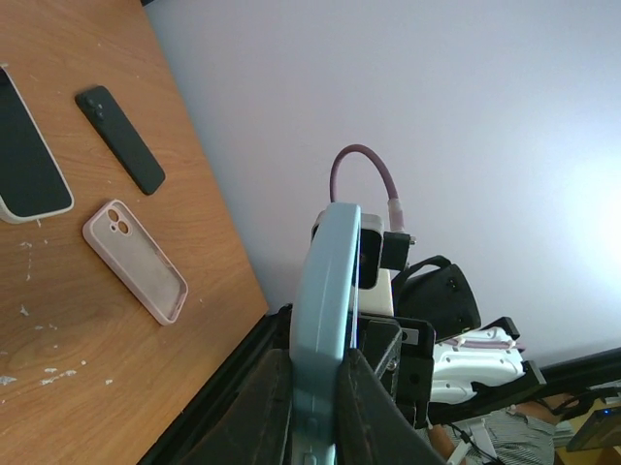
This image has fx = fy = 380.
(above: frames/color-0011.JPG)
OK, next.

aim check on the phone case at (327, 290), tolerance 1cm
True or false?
false
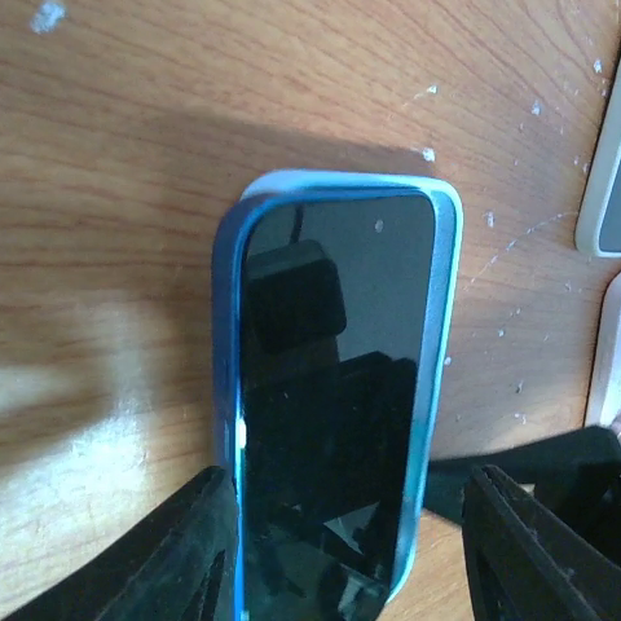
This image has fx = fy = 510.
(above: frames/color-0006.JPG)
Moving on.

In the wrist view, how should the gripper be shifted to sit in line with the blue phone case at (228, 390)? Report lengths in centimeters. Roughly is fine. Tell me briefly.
The move is 3cm to the left and 1cm up.
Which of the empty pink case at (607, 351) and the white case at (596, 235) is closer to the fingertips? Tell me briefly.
Closest is the white case.
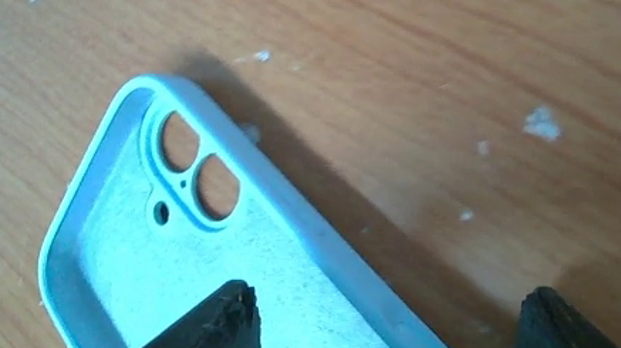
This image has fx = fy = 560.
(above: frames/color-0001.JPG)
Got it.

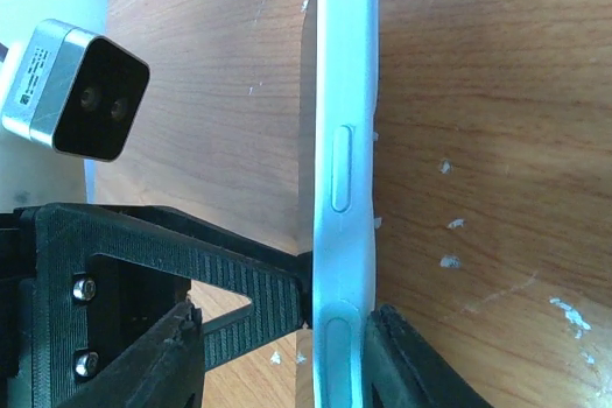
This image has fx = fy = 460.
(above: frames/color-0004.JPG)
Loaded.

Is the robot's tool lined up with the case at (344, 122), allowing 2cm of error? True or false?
false
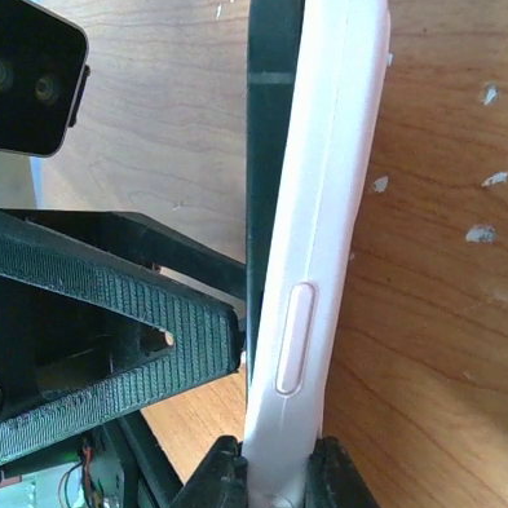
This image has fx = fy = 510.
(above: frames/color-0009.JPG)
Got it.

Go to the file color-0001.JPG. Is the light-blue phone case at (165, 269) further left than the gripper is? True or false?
true
